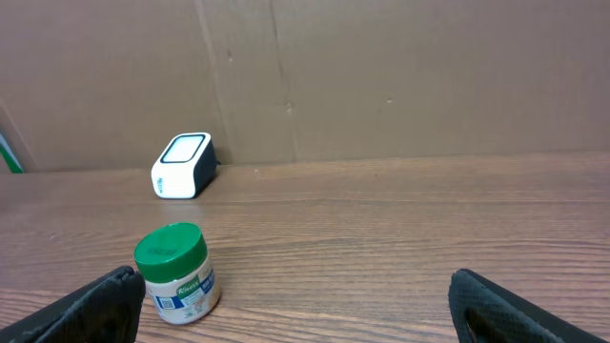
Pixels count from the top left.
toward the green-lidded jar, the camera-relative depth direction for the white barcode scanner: closer
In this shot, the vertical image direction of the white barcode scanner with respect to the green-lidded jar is up.
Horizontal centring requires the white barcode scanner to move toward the right.
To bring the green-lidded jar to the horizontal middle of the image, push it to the right.
